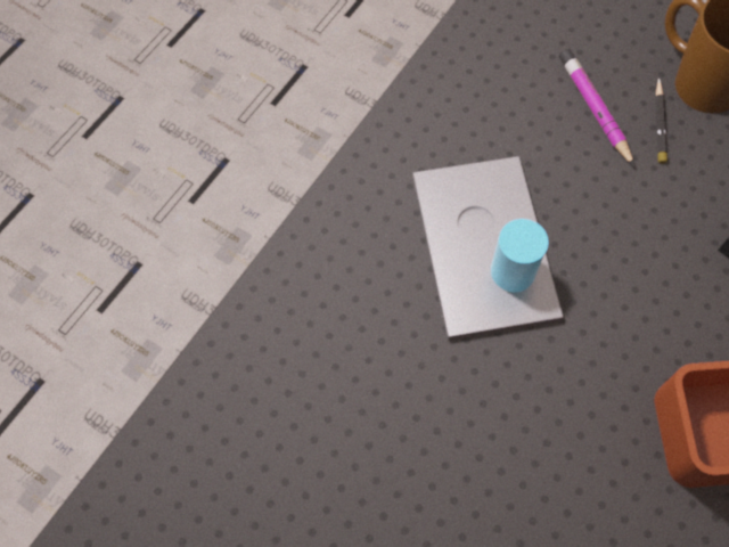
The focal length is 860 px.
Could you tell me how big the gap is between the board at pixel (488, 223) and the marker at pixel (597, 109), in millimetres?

approximately 89 millimetres

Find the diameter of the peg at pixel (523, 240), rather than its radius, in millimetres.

approximately 39 millimetres

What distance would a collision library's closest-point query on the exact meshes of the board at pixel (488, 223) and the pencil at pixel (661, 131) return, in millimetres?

approximately 129 millimetres

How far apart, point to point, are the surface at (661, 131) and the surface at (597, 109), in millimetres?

approximately 63 millimetres

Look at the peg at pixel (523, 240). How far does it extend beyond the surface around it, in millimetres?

approximately 62 millimetres

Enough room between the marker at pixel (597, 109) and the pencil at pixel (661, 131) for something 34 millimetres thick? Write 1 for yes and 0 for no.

0

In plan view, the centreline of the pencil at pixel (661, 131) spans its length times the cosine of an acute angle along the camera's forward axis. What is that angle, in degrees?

approximately 9°

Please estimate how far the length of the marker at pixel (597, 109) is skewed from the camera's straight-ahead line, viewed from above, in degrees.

approximately 19°

